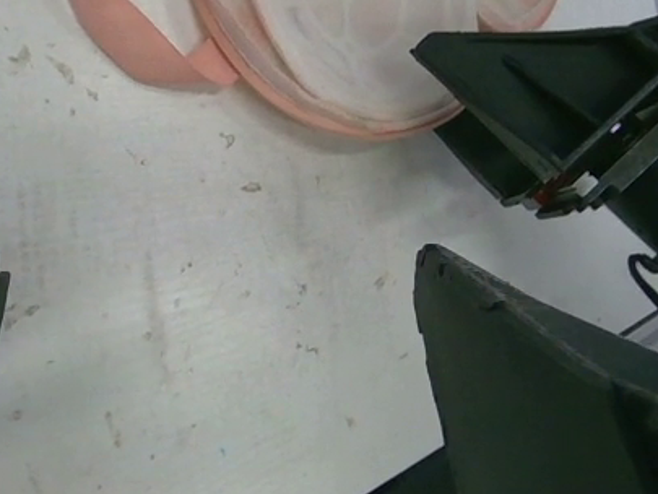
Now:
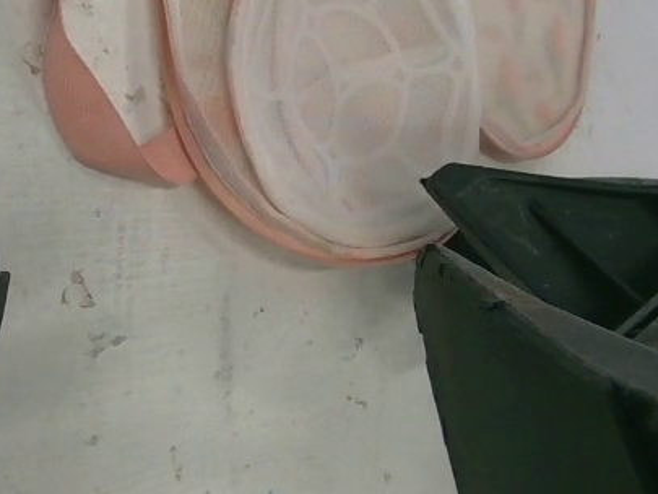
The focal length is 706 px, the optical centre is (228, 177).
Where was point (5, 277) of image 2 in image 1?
on the gripper
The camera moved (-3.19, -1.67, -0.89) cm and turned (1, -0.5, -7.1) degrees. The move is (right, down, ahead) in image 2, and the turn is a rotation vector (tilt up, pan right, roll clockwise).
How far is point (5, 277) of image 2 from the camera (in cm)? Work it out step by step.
Match in image 1: it moves with the camera, so can't triangulate
Depth ≈ 15.4 cm
